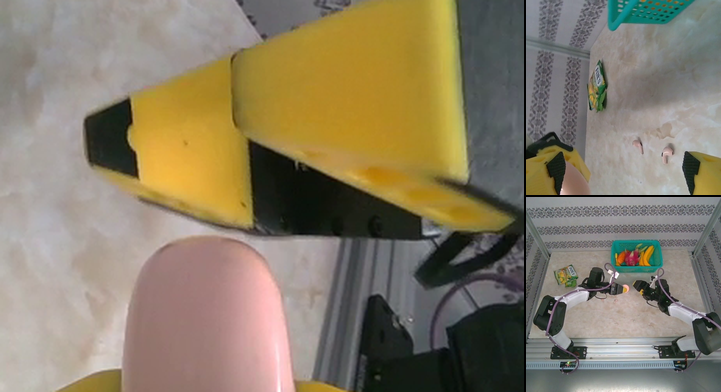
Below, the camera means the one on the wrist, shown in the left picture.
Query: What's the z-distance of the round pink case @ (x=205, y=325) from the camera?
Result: 67 mm from the camera.
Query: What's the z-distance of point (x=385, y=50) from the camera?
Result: 103 mm from the camera.
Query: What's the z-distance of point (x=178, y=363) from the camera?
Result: 65 mm from the camera.
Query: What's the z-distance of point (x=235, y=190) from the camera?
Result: 194 mm from the camera.
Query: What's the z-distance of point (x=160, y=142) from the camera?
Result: 179 mm from the camera.
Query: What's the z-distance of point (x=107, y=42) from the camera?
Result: 394 mm from the camera.
